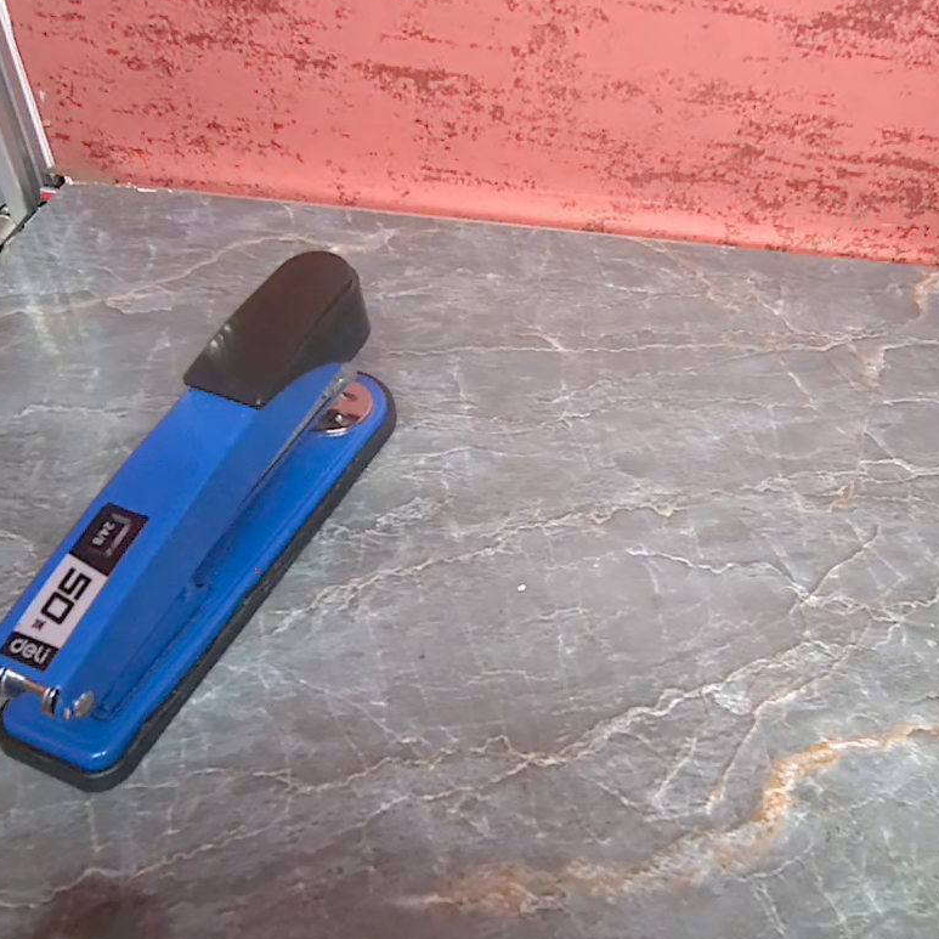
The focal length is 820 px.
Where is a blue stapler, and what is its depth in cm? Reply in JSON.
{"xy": [198, 520], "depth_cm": 21.0}
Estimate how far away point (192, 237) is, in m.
0.378
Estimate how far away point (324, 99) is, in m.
0.412
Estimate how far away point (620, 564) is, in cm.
26.3
